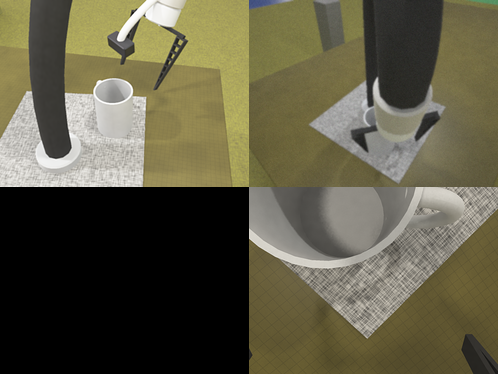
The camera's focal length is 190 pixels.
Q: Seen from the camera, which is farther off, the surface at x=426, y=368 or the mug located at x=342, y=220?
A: surface at x=426, y=368
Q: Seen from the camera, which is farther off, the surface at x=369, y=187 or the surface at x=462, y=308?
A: surface at x=462, y=308
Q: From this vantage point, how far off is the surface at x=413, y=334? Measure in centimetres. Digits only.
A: 19.4
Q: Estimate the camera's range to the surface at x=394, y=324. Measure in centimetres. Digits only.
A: 19.0
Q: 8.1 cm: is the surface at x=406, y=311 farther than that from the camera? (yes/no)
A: yes
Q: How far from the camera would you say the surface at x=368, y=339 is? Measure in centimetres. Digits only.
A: 19.0
